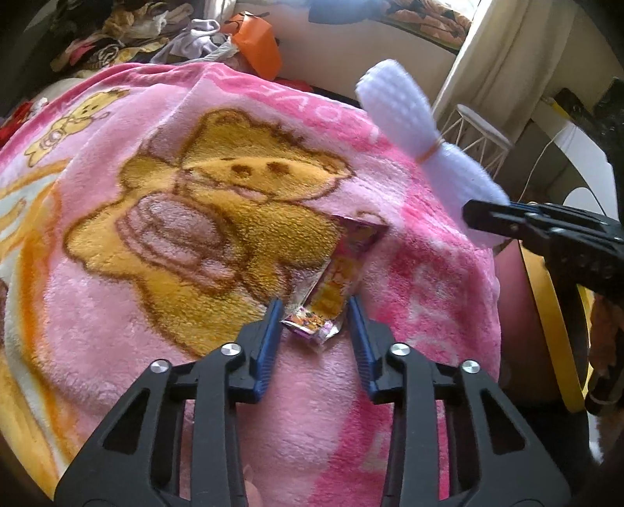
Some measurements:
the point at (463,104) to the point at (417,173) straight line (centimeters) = 100.0
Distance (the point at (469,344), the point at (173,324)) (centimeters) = 18.0
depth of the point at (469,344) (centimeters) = 13.0
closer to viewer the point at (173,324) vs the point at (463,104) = point at (173,324)
